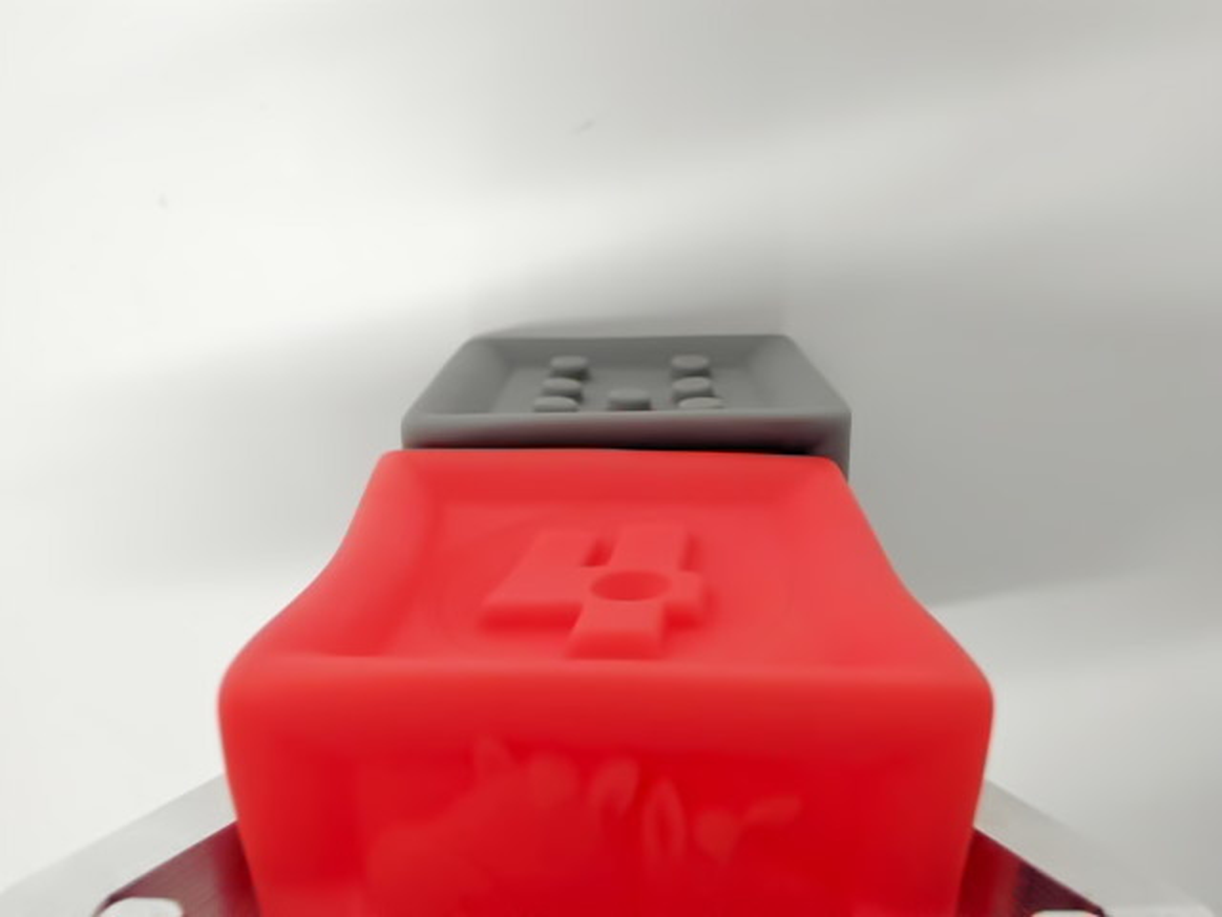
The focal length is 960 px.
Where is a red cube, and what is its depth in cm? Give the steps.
Location: (592, 682)
Opposite edges: (226, 683), (986, 683)
Apparent size = 986 − 226 = 760 px
True size ≈ 5.5 cm
Depth = focal length × true size / apparent size = 960 × 5.5 / 760 = 6.9 cm
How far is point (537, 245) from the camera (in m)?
0.16
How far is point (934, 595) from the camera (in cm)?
17.8
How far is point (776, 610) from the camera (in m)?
0.08
